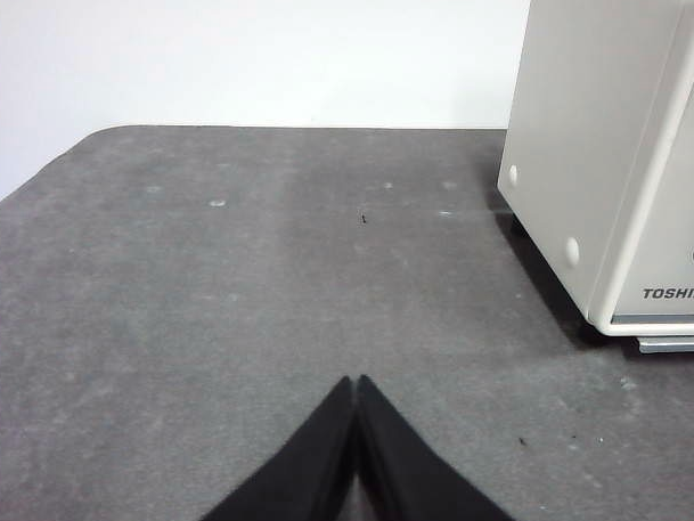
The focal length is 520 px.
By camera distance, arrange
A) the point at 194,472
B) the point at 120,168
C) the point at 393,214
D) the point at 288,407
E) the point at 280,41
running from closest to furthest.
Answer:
the point at 194,472 → the point at 288,407 → the point at 393,214 → the point at 120,168 → the point at 280,41

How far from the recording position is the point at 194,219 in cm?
47.5

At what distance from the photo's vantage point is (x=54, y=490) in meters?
0.24

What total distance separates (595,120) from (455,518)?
27.9 cm

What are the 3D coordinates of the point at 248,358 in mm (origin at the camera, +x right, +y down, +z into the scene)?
(-59, 59, 314)

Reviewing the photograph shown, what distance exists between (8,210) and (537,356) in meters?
0.48

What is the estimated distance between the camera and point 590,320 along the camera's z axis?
0.30m

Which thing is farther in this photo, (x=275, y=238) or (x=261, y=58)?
(x=261, y=58)

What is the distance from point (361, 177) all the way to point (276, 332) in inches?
10.85

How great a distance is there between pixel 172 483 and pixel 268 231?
9.90 inches

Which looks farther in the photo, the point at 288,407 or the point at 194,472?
the point at 288,407

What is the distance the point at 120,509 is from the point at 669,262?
295 millimetres

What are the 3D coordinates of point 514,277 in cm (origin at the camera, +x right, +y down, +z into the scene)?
(12.8, 1.3, 39.5)

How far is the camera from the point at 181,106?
70.4 centimetres

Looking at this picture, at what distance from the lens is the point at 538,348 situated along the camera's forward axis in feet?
1.06

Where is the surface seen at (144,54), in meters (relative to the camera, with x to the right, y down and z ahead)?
(-0.258, -0.263, 0.670)

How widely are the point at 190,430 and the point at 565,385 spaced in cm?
20.9

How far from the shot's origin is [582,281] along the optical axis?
1.008ft

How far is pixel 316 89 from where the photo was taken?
0.69 meters

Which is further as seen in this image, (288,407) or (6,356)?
(6,356)

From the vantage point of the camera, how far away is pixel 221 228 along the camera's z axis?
1.510 ft

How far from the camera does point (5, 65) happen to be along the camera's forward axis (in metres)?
0.67

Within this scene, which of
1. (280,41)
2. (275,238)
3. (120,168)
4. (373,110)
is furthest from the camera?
(373,110)
